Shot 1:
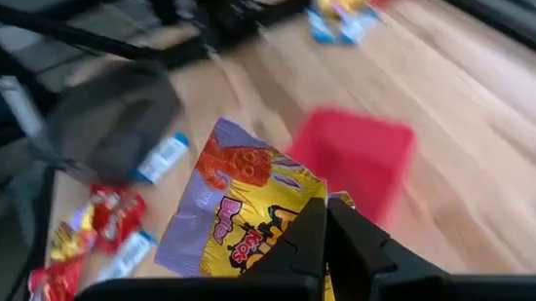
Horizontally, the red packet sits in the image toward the left.
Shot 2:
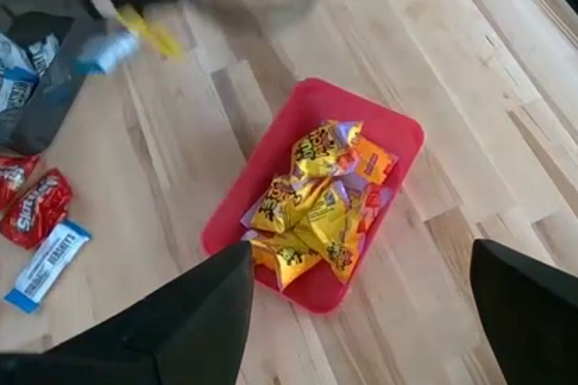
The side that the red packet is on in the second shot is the left.
